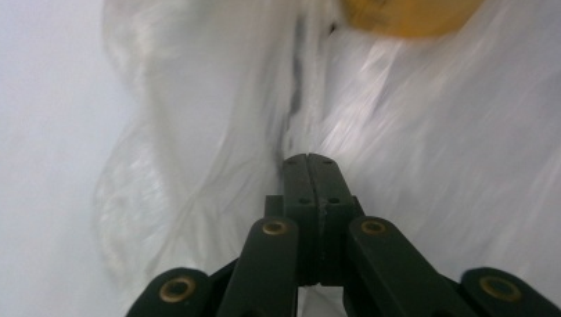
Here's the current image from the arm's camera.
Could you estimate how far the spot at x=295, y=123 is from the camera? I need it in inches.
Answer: Roughly 5.2 in.
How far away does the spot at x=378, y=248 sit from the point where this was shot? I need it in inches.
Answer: Roughly 2.5 in.
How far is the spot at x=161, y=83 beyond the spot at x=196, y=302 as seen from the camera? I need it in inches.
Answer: Roughly 3.8 in.
